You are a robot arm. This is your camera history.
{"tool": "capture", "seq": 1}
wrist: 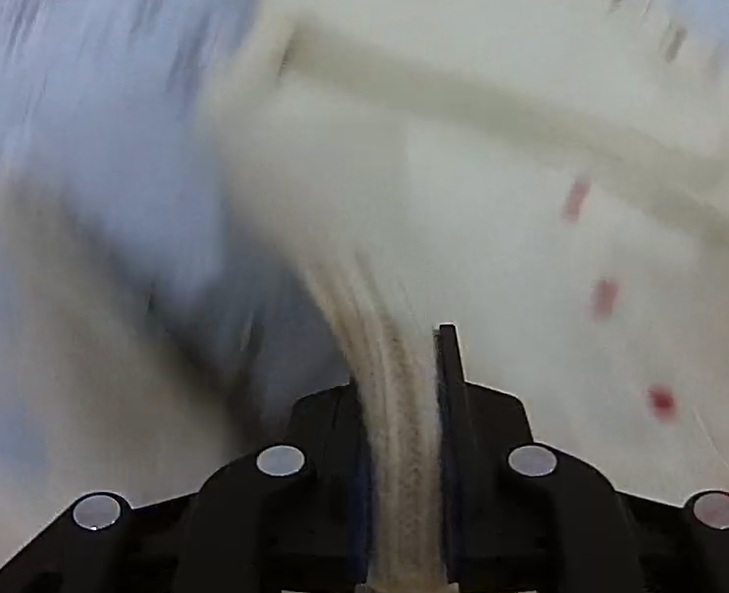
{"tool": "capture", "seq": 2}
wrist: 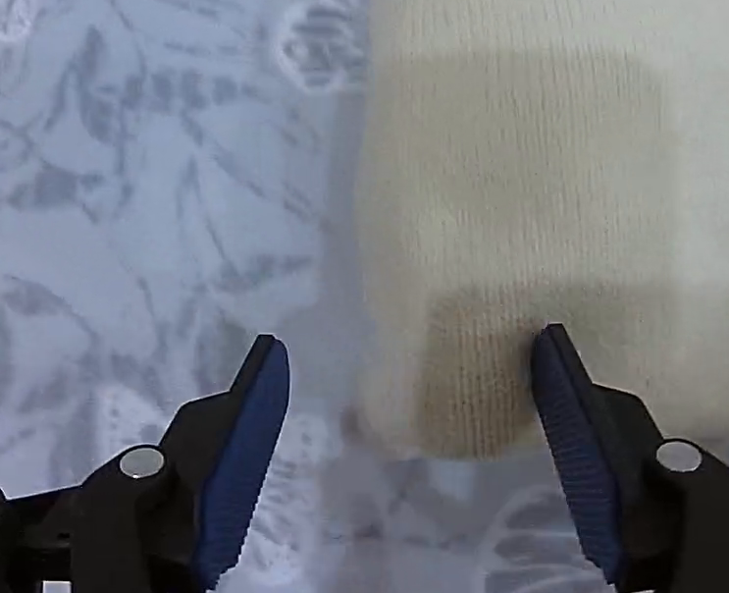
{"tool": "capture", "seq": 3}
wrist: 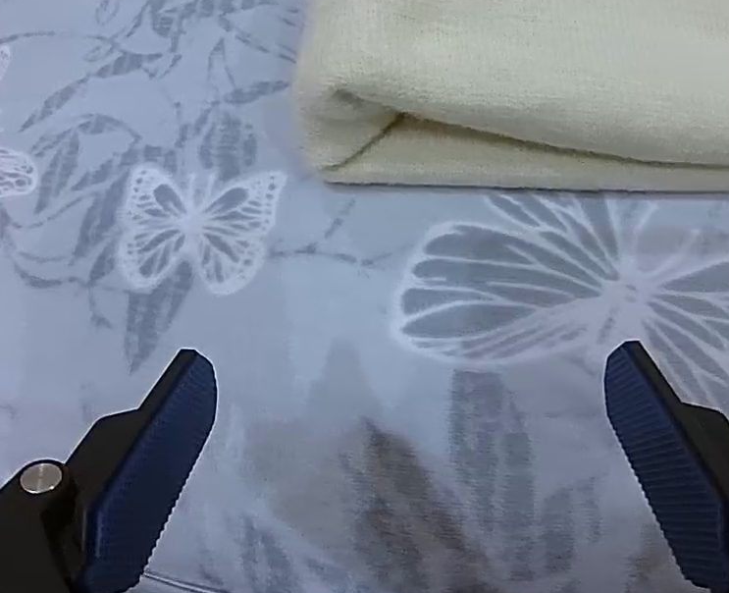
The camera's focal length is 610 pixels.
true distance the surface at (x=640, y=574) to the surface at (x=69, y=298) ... 21 centimeters.
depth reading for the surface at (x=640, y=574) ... 15 centimeters.
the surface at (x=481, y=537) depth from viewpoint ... 16 centimeters.
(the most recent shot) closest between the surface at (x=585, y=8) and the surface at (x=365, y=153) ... The surface at (x=585, y=8).
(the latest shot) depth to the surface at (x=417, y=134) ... 20 centimeters.
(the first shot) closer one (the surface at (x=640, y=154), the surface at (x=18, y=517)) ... The surface at (x=18, y=517).
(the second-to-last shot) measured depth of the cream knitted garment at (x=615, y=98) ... 13 centimeters.
